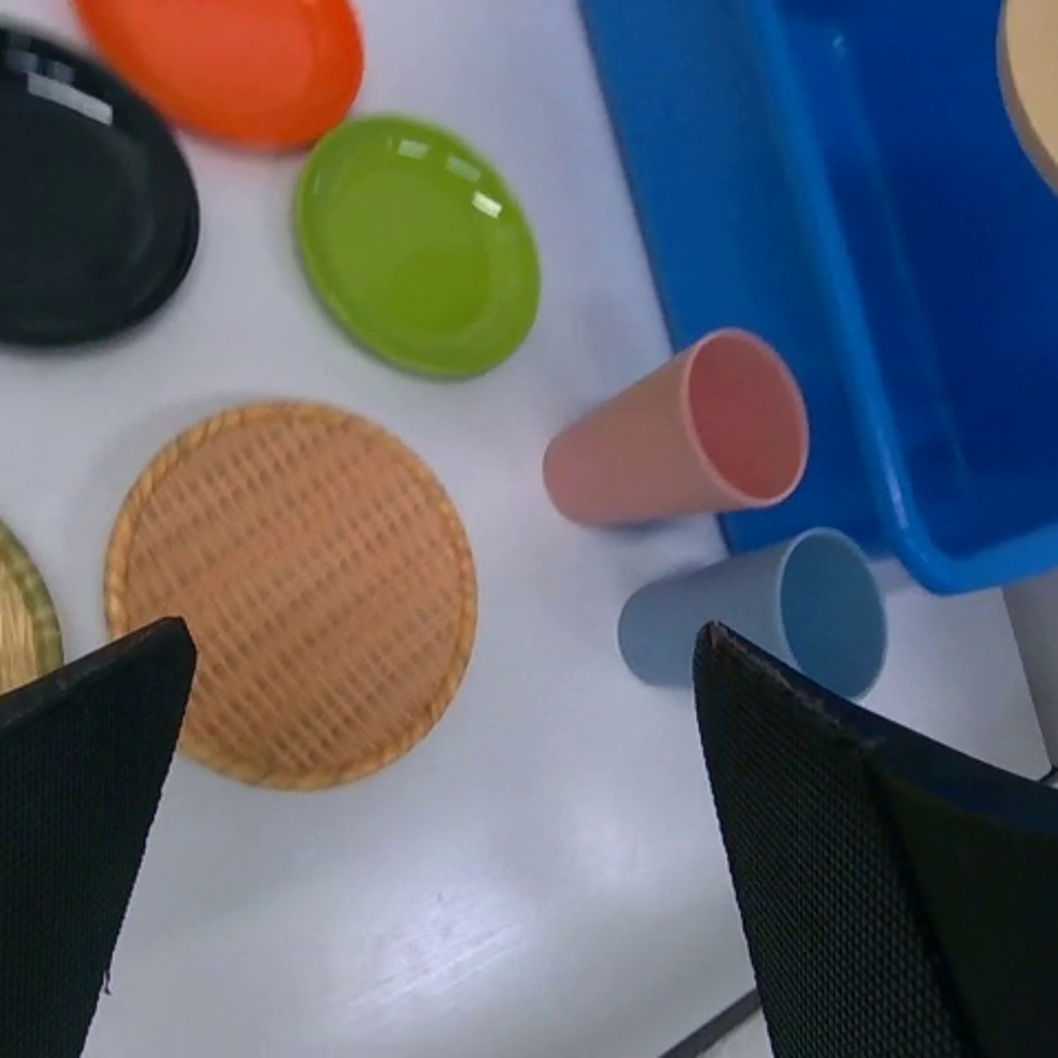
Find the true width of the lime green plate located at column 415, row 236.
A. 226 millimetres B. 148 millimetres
B
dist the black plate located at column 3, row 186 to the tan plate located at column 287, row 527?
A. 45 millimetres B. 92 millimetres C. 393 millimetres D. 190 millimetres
D
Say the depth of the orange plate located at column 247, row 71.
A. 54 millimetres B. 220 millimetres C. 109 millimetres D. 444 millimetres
D
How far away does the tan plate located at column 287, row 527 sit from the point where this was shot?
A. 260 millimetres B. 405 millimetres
B
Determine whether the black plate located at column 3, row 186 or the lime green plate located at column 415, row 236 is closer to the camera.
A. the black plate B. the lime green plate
A
